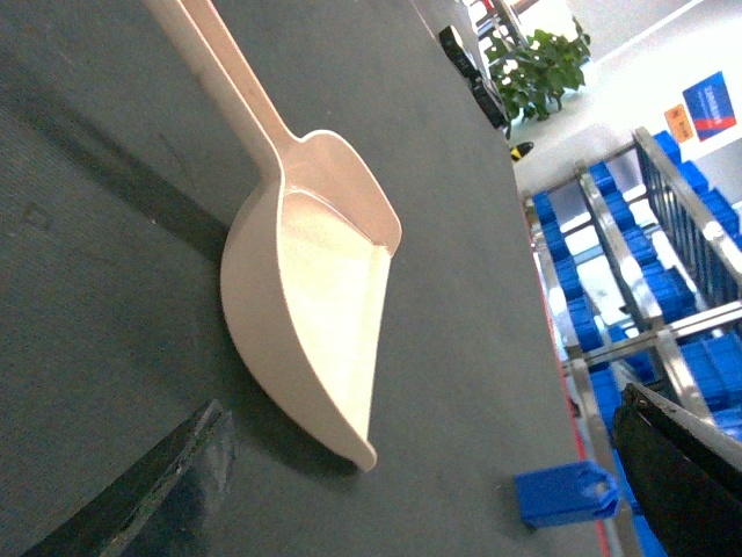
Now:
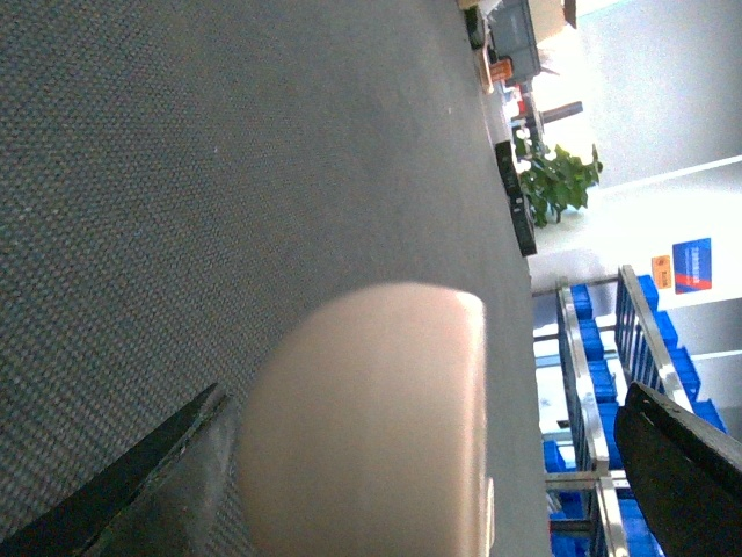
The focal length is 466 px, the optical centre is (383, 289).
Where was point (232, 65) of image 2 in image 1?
out of view
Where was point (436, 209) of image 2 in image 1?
[346, 63]
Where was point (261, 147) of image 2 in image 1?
out of view
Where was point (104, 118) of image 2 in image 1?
out of view
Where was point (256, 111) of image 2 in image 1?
out of view
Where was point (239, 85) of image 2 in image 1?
out of view
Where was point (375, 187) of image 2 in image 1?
[269, 35]
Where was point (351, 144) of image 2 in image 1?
[238, 5]
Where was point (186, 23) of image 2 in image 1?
out of view
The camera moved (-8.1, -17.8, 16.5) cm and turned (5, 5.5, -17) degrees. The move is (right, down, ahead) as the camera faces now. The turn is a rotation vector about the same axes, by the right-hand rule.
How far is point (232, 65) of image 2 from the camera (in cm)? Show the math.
Match in image 1: out of view, so can't triangulate
Depth ≈ 17.9 cm
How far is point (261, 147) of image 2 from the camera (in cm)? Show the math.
Match in image 1: out of view, so can't triangulate
Depth ≈ 18.9 cm
